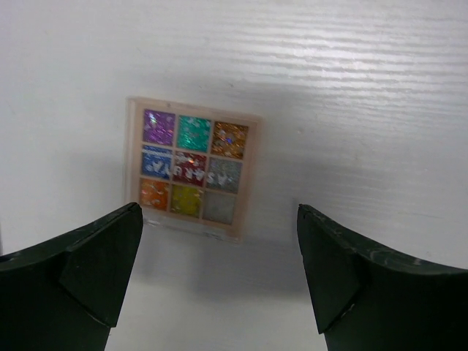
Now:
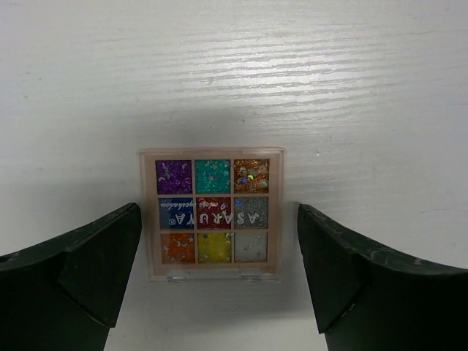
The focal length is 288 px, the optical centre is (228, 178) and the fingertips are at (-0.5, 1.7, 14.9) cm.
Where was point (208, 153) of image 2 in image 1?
[193, 110]
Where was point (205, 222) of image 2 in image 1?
[179, 175]
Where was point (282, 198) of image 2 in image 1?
[254, 167]
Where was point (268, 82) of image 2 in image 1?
[262, 51]
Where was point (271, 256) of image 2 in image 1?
[236, 220]
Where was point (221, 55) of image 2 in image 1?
[221, 17]
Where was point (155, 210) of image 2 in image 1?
[138, 155]
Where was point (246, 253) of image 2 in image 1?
[213, 212]
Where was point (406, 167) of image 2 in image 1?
[393, 163]
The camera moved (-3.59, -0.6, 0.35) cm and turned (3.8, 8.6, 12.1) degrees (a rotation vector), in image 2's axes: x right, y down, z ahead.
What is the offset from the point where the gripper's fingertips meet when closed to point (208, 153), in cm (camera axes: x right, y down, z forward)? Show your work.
Same point in image 1: (193, 110)
Lens distortion: small
With the camera's turn undone = (193, 110) rotated by (-3.8, -8.6, -12.1) degrees = (137, 141)
Disparity in x = 137 − 208 = -71 px
Pixels from centre = 137 − 228 = -91 px
Depth = (focal length × move right − pixels from centre × move ahead) / disparity = (288 × (-3.59) − (-91) × 0.35) / (-71) = (-1033.92 − (-31.85)) / (-71) = -1002.07 / (-71) = 14.1 cm
Right of the camera = (x − centre x) × depth / focal length = (208 − 228) × 14.1 / 288 = -1.0 cm
Down from the camera = (y − centre y) × depth / focal length = (153 − 178) × 14.1 / 288 = -1.2 cm
Offset = (right, down, depth) − fingertips = (-1.0, -1.2, 14.1) − (-0.5, 1.7, 14.9) = (-0.5, -2.9, -0.8) cm
Is that point where the fingertips would close? no
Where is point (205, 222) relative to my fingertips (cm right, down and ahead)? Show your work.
Same point in image 1: (179, 175)
Lens distortion: small
With the camera's turn undone = (179, 175) rotated by (-3.8, -8.6, -12.1) degrees = (136, 210)
Disparity in x = 136 − 205 = -69 px
Pixels from centre = 136 − 228 = -92 px
Depth = (focal length × move right − pixels from centre × move ahead) / disparity = (288 × (-3.59) − (-92) × 0.35) / (-69) = (-1033.92 − (-32.2)) / (-69) = -1001.72 / (-69) = 14.5 cm
Right of the camera = (x − centre x) × depth / focal length = (205 − 228) × 14.5 / 288 = -1.2 cm
Down from the camera = (y − centre y) × depth / focal length = (222 − 178) × 14.5 / 288 = 2.2 cm
Offset = (right, down, depth) − fingertips = (-1.2, 2.2, 14.5) − (-0.5, 1.7, 14.9) = (-0.7, 0.5, -0.4) cm
Is that point where the fingertips would close? yes
